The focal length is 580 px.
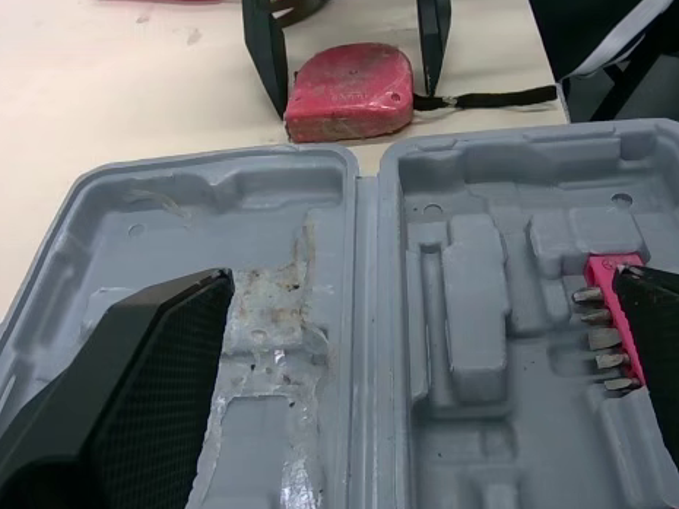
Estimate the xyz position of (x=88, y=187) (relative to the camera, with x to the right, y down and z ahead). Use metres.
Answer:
(-0.103, -0.028, 0.242)

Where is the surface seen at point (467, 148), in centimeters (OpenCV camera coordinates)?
(4.9, -4.1, 21.5)

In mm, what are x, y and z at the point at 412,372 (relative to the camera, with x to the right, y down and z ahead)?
(21, 34, 165)

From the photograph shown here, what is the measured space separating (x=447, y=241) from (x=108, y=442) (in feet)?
0.49

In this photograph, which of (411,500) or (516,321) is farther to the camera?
(516,321)

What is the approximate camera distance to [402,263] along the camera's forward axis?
19.2cm

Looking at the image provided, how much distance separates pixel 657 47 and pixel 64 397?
941 millimetres

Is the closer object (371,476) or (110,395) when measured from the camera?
(110,395)

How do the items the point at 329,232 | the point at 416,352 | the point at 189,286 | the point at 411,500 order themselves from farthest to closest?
1. the point at 329,232
2. the point at 416,352
3. the point at 411,500
4. the point at 189,286

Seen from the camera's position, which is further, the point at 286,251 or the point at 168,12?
the point at 168,12

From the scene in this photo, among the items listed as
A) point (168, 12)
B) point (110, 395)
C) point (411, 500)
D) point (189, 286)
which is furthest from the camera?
point (168, 12)

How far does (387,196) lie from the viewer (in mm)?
212

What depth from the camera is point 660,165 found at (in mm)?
199

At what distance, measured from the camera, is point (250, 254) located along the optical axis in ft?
0.71

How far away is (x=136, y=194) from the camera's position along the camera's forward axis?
0.804 ft

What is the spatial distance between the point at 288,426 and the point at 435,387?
0.143 ft

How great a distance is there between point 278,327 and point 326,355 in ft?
0.07

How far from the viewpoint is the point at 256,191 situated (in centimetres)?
23.5

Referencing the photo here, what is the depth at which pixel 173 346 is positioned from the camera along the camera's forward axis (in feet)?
0.25

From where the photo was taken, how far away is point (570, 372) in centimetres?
16.1

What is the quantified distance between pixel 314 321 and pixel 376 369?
1.09 inches

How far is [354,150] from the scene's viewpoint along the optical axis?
0.26 m

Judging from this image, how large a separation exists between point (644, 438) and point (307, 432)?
90 millimetres
